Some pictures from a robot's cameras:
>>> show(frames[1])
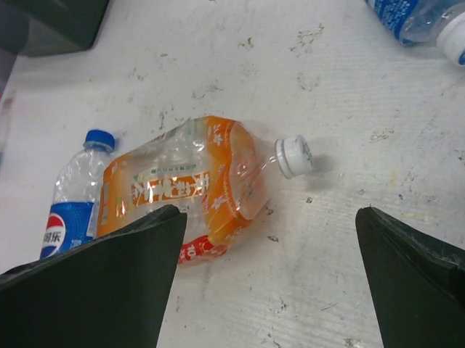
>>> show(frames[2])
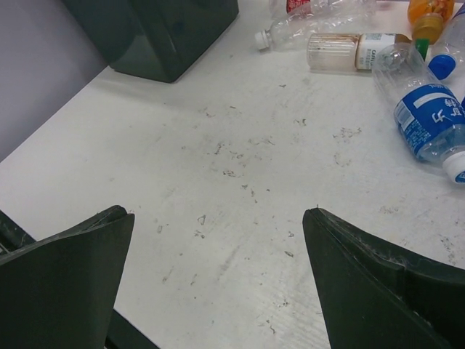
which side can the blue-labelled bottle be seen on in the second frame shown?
Right.
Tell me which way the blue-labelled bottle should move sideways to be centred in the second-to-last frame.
Left.
